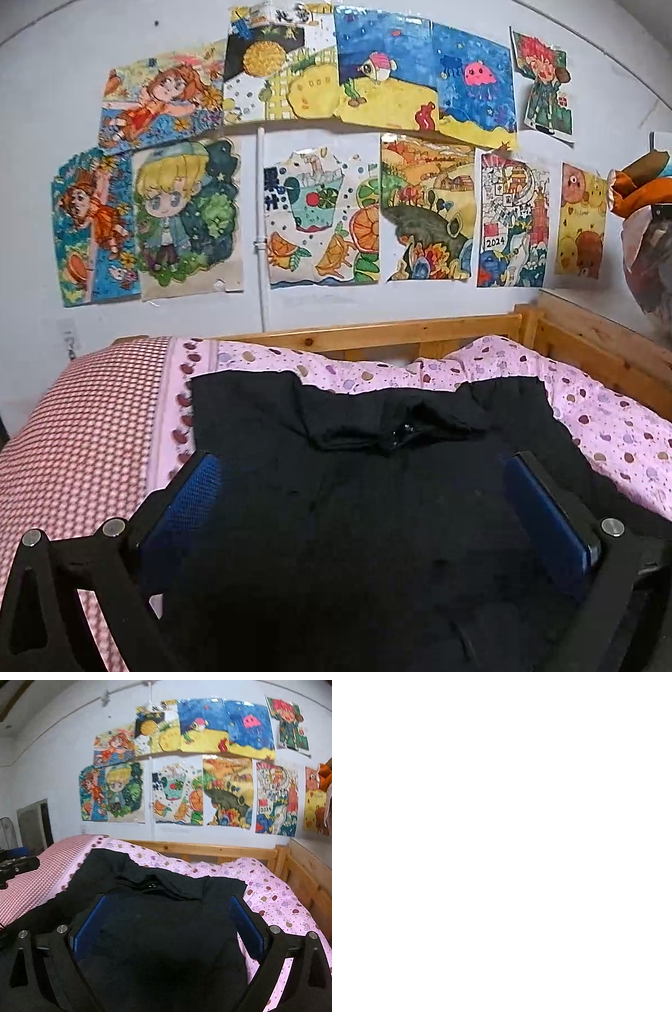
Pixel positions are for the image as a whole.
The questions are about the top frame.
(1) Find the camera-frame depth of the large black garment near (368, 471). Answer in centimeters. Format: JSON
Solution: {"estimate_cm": 33.0}
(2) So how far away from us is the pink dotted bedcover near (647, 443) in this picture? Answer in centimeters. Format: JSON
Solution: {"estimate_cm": 33.1}
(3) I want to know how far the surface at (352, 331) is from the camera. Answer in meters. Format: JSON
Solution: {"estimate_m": 0.779}
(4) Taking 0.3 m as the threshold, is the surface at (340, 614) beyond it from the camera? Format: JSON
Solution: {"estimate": false}
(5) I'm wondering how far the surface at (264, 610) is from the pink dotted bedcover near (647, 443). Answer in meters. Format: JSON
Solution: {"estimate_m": 0.538}
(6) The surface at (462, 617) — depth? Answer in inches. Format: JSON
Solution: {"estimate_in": 7.1}
